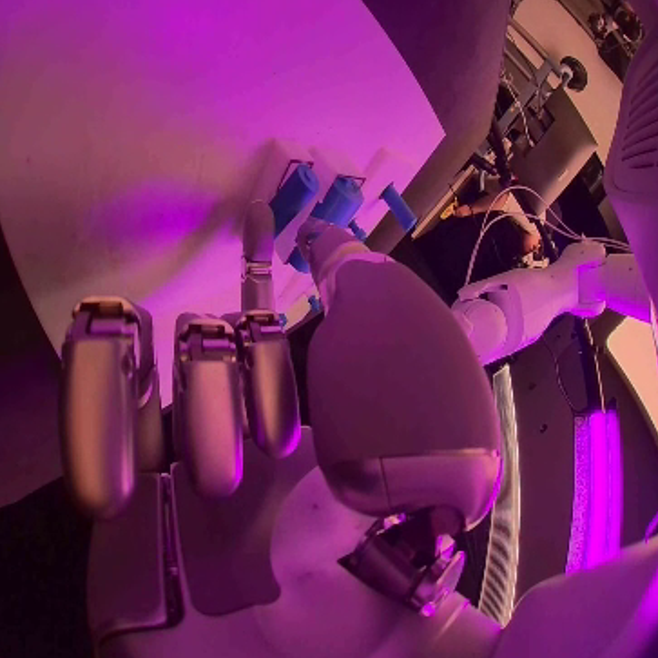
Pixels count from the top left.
Can you tell me whether the spot at (428, 100) or the spot at (466, 104) is closer to the camera?
Answer:
spot at (428, 100)
Of the spot at (370, 160) and the spot at (336, 200), which sits deeper in the scene?
Answer:
spot at (370, 160)
What depth would a depth sensor at the camera report for the spot at (129, 86) in mm? Roughly is fine.
Answer:
37
In terms of depth, which comes first from the camera: the spot at (158, 327) or the spot at (89, 247)?
Answer:
spot at (89, 247)
Roughly how far is the spot at (370, 160) from the spot at (428, 100) in the actual scene in mm? Roughly is fine.
Answer:
75
